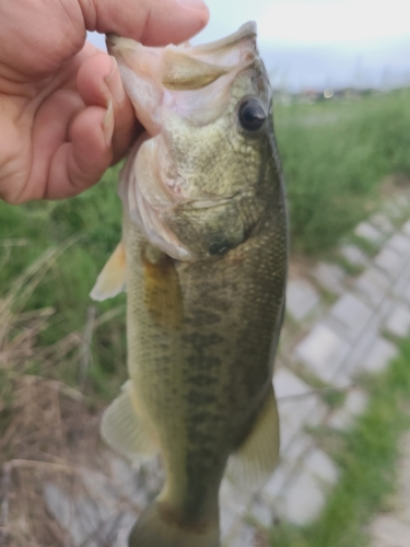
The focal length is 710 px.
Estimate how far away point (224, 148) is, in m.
1.438
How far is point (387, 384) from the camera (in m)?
3.189
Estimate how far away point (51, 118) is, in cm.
166.1
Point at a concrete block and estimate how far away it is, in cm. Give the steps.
Pixel: (321, 351)
Opposite edges: (319, 323), (325, 381)
Size in the image = √((325 − 319)² + (381 − 323)²) = 58 px
Real size ≈ 26.0 cm
Distance from the camera = focal length × real size / size in the image = 710 × 26.0 / 58 = 318.3 cm
